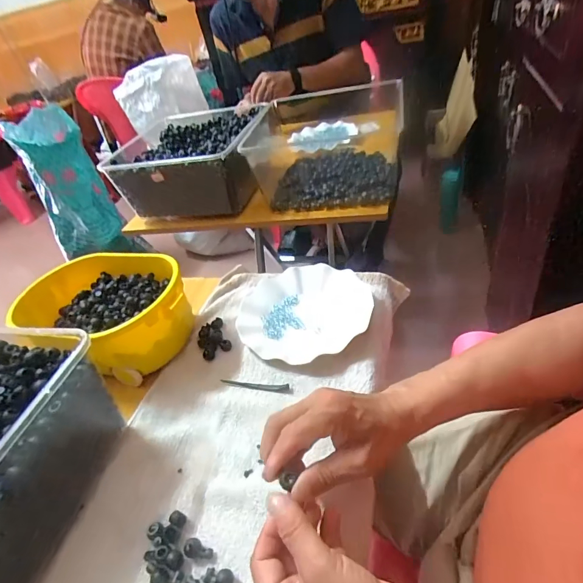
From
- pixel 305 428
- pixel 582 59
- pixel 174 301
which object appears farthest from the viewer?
pixel 582 59

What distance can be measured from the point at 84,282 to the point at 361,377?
448 millimetres

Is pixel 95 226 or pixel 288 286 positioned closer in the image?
pixel 288 286

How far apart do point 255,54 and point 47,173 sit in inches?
31.29

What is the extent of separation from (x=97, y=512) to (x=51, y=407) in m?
0.114

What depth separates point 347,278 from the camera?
570 mm

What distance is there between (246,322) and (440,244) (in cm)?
102.0

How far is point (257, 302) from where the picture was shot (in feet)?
1.915

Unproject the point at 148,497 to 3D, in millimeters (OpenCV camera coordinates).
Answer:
(-144, 210, 393)

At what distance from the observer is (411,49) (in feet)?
5.988

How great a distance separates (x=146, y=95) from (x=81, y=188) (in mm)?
400

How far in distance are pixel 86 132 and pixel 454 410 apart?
2.780 meters

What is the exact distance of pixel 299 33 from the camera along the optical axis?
1290mm

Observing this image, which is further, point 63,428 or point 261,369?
point 261,369

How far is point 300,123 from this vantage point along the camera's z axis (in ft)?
3.945

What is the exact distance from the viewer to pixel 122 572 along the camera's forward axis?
0.344 meters

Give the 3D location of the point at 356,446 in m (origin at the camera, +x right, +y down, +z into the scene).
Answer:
(0.053, 0.126, 0.310)

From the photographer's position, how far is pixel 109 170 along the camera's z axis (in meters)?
0.835

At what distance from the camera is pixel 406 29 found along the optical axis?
5.431ft

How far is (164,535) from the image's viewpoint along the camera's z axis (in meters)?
0.357

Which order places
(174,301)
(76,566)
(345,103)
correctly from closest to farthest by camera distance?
(76,566), (174,301), (345,103)

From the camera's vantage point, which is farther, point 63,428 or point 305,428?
point 63,428

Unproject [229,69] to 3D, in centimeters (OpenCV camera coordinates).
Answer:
(-21.7, -77.7, 144.8)
